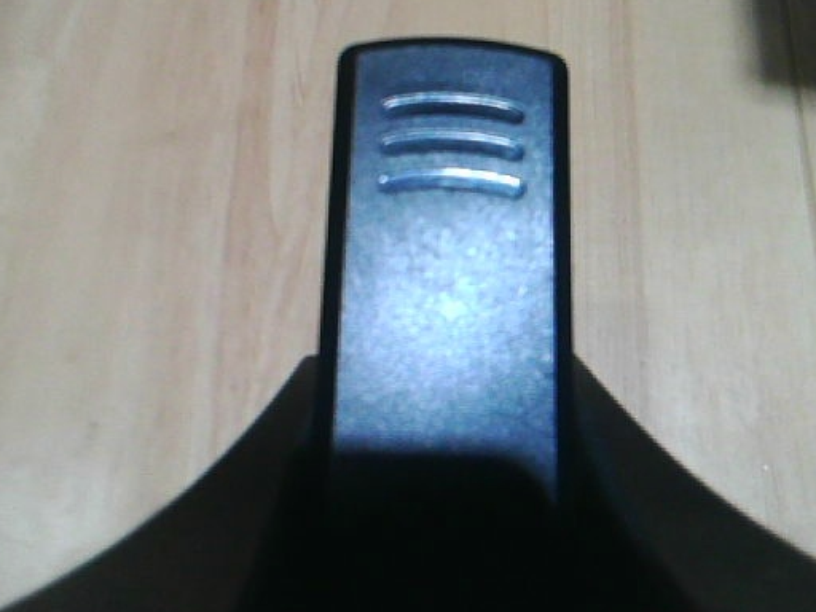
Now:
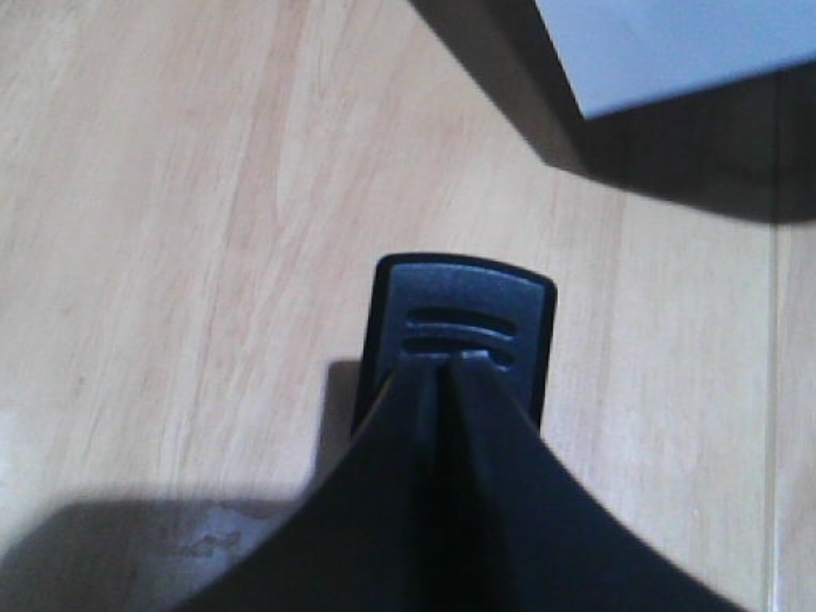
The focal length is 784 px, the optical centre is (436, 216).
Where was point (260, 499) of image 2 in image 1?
hidden
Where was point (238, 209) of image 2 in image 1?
[232, 225]
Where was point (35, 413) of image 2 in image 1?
[53, 465]
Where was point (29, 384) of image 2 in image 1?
[43, 437]
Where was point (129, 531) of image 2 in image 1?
hidden
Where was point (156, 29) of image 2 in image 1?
[127, 59]
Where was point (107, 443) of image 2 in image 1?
[129, 486]
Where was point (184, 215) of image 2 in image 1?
[178, 240]
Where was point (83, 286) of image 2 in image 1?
[85, 328]
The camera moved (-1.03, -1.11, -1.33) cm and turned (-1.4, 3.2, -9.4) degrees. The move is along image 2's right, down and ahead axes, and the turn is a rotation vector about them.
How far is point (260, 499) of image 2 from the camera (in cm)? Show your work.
In image 1: hidden, so can't triangulate
Depth by eye ≈ 19.8 cm
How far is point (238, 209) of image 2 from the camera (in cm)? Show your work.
In image 1: (232, 225)
Lens distortion: small
With the camera's turn undone = (232, 225) rotated by (1.4, -3.2, 9.4) degrees = (187, 168)
Disparity in x = 187 − 238 = -51 px
Pixels from centre = 187 − 436 = -249 px
Depth = (focal length × move right − pixels from centre × move ahead) / disparity = (784 × (-1.03) − (-249) × (-1.33)) / (-51) = (-807.52 − 331.17) / (-51) = -1138.69 / (-51) = 22.3 cm
